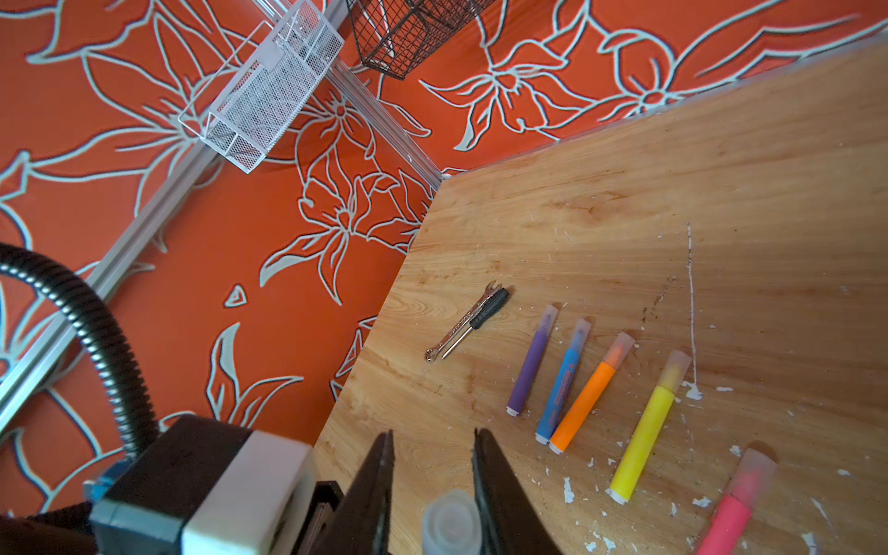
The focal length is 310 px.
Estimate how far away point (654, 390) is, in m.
0.290
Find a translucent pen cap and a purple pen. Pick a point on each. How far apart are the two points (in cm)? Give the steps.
Translucent pen cap: pixel (680, 361), depth: about 27.9 cm
Purple pen: pixel (541, 338), depth: about 38.4 cm
Difference across the image: about 8.9 cm
Depth difference = 38.4 - 27.9 = 10.5 cm
Total distance = sqrt(difference across the image^2 + depth difference^2) = sqrt(8.9^2 + 10.5^2) = 13.8 cm
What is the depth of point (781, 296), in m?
0.262
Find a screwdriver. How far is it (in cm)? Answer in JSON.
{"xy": [495, 303], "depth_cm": 46.3}
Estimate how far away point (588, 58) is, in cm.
46.6
